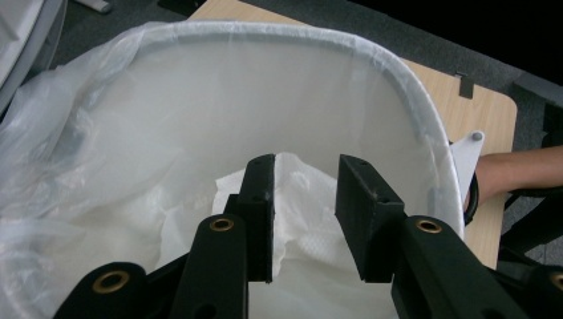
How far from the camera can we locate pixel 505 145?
17.01 inches

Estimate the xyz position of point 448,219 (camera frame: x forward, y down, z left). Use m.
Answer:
(0.131, 0.027, -0.076)

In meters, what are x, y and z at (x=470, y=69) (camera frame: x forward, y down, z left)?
(1.347, -0.424, -0.891)

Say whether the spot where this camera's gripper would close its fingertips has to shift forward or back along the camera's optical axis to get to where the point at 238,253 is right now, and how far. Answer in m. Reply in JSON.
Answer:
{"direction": "back", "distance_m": 0.053}

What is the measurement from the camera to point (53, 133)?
0.134 meters

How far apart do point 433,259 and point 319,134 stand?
7.46 inches

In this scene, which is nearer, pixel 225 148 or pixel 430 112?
pixel 430 112

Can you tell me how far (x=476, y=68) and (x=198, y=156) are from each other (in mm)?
1547

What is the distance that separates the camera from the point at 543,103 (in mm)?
1340

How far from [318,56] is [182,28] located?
0.291ft

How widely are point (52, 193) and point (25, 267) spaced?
33 mm

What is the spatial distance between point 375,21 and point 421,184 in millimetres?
1564

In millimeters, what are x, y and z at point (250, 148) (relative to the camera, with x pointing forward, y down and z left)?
(261, -10, 28)

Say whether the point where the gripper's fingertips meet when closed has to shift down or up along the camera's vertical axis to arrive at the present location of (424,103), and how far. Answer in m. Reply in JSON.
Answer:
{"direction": "up", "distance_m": 0.039}

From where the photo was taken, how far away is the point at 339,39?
184mm

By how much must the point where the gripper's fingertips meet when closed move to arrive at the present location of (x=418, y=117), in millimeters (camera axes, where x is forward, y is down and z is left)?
(48, -31, -68)

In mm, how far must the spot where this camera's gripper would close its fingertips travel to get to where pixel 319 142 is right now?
138

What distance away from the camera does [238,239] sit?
0.211ft

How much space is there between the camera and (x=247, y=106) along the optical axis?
9.09 inches

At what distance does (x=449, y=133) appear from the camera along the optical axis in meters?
0.441

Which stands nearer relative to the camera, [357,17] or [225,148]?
[225,148]

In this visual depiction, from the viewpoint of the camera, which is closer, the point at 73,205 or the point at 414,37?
the point at 73,205

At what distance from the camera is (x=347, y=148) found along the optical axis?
239 mm

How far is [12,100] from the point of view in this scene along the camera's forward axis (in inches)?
5.00

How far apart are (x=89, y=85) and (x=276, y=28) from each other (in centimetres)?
11.4

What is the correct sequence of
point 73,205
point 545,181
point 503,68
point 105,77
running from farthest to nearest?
point 503,68 > point 545,181 > point 105,77 > point 73,205

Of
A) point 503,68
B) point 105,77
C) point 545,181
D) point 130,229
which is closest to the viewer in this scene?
point 105,77
